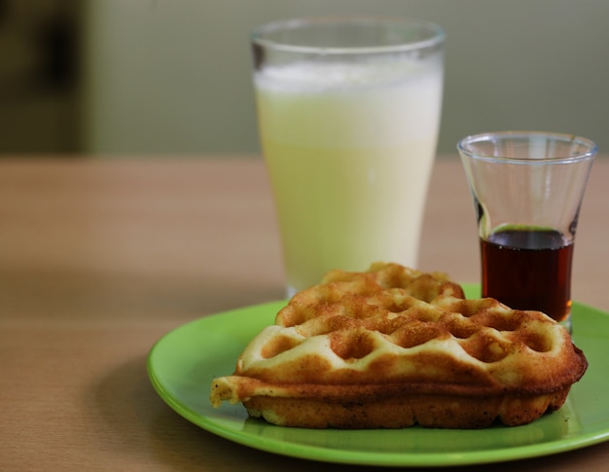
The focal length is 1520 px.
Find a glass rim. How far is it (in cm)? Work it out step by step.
Location: (347, 19)
Edge pixels: (250, 35), (445, 33)
Apparent span = √((445 - 250)² + (35 - 33)²) = 195 px
True span ≈ 8.6 cm
Distance from the camera = focal length × true span / apparent span = 1520 × 8.6 / 195 = 67.0 cm
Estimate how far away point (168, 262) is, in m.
0.707
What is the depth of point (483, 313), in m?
0.514
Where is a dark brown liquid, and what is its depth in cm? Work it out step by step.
Location: (528, 271)
Edge pixels: (481, 242), (570, 295)
Apparent span = √((570 - 481)² + (295 - 242)²) = 104 px
True span ≈ 3.8 cm
Distance from the camera = focal length × true span / apparent span = 1520 × 3.8 / 104 = 55.5 cm
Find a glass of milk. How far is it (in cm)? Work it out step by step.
Location: (348, 137)
Edge pixels: (342, 268), (352, 18)
Apparent span = √((352 - 342)² + (268 - 18)²) = 250 px
True span ≈ 10.5 cm
Distance from the camera = focal length × true span / apparent span = 1520 × 10.5 / 250 = 63.8 cm
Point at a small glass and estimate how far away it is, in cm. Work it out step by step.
Location: (527, 215)
Edge pixels: (521, 131), (533, 308)
Apparent span = √((533 - 521)² + (308 - 131)²) = 177 px
True span ≈ 6.5 cm
Distance from the camera = focal length × true span / apparent span = 1520 × 6.5 / 177 = 55.8 cm
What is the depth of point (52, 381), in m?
0.546
